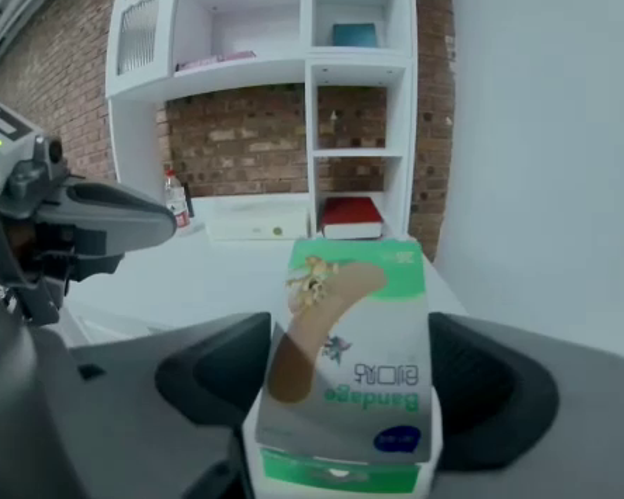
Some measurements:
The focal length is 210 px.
Input: Which one is farther, camera-wise: the box located at [346, 394] or the spot at pixel [311, 151]?
Output: spot at pixel [311, 151]
Input: whats closer to the camera the spot at pixel [278, 204] or the spot at pixel [263, 323]
Output: spot at pixel [263, 323]
Input: Depth check: is the spot at pixel [361, 139] in front of the spot at pixel [429, 374] from the camera's point of view?
Output: nope
Input: From the camera's point of view, which is nearer: the spot at pixel [415, 342] or the spot at pixel [169, 175]?
Output: spot at pixel [415, 342]
Input: Estimate, in the real 3D scene, the distance from the box located at [346, 394] to the spot at pixel [429, 374]. Report lengths in m.
Output: 0.033
Input: If you measured straight from the spot at pixel [278, 204] to the spot at pixel [311, 151] with a ruler, what would you get? Report lengths in m.
Output: 0.282
Input: How far off is the spot at pixel [361, 139] from the spot at pixel [415, 342]? Report lengths in m.
Output: 0.860
